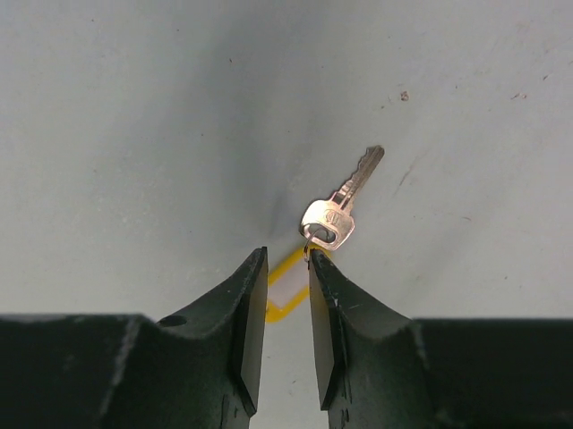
Camera-to-shiny metal key at pixel (334, 218) range? I need it in millimetres. Number only. 166
what depth is pixel (407, 14) at
I need it in millimetres. Number only. 143
Depth of pixel (446, 206) from the viewer? I need it in millimetres. Number only. 179
